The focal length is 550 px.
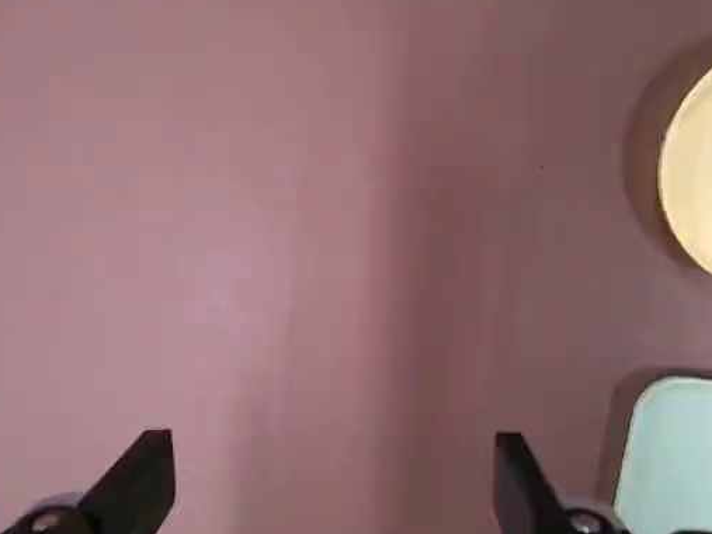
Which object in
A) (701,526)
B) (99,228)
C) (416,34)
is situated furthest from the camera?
(701,526)

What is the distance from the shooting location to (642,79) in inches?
15.95

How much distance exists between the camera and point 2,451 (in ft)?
1.509

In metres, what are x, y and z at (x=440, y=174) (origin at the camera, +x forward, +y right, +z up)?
(0.419, 0.065, 0.071)

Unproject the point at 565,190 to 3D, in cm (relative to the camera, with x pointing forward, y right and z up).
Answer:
(41.9, 16.2, 6.0)

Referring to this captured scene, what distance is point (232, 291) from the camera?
1.429ft

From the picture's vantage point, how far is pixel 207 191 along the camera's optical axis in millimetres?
423

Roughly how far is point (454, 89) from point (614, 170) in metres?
0.140

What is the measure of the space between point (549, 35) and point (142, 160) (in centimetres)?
32.3

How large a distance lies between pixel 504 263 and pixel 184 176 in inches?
10.18

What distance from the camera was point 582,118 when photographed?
0.411 metres

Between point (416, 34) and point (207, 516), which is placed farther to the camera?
point (207, 516)

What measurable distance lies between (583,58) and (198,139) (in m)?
0.298

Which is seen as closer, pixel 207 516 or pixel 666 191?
pixel 666 191

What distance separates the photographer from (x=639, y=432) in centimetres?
44.6

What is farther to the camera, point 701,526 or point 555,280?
point 701,526

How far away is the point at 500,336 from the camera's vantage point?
43.8cm

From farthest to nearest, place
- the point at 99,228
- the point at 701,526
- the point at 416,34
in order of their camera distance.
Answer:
the point at 701,526 → the point at 99,228 → the point at 416,34

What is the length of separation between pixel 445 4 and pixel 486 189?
0.140m

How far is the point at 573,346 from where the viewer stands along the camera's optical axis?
1.438ft

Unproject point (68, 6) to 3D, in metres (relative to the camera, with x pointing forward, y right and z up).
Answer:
(0.404, -0.214, 0.194)

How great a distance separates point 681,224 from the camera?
1.351 feet
